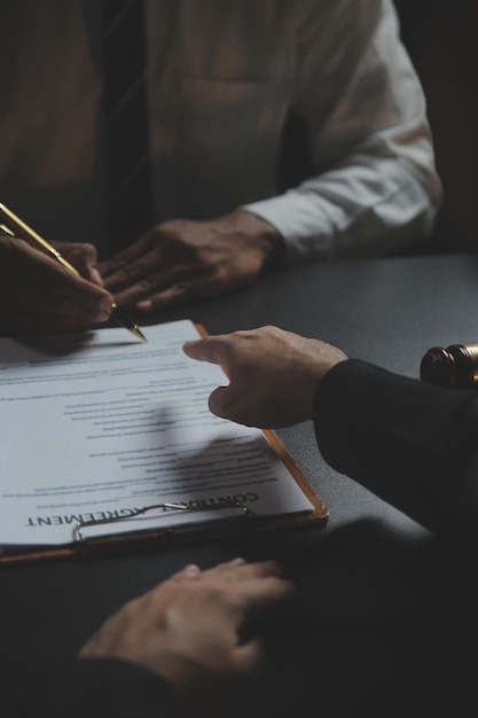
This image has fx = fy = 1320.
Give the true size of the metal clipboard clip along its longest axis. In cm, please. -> about 11.5 centimeters
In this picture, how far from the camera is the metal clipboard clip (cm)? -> about 85.3 centimeters
